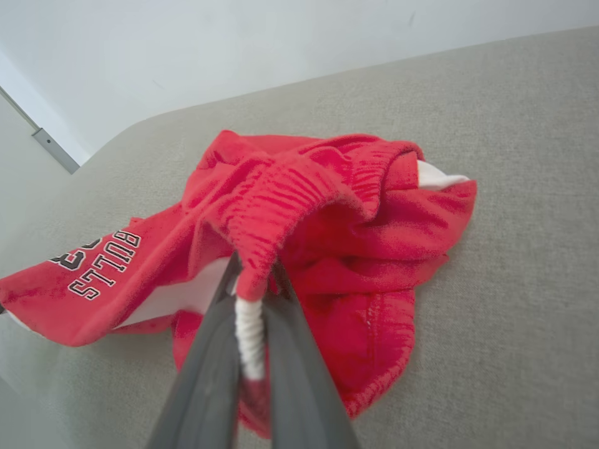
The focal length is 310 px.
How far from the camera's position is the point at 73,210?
1.324 ft

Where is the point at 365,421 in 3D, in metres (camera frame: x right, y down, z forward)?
(0.031, 0.091, 0.138)

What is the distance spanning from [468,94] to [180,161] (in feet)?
1.00

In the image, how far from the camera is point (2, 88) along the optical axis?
2.949ft

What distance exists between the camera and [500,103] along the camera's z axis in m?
0.26

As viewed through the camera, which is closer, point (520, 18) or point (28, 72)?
point (520, 18)

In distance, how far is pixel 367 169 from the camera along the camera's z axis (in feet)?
0.52

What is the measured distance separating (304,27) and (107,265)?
20.59 inches

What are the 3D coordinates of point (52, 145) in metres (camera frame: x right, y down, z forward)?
(-0.921, -0.299, 1.067)

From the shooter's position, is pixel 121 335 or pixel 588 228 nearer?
pixel 588 228

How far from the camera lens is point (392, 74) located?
0.36 metres

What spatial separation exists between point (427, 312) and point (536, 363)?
47 millimetres

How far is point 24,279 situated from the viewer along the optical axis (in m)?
0.21

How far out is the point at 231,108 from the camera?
453 mm

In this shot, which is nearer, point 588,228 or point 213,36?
point 588,228

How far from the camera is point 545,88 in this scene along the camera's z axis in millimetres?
251

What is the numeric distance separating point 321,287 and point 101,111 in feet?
3.38
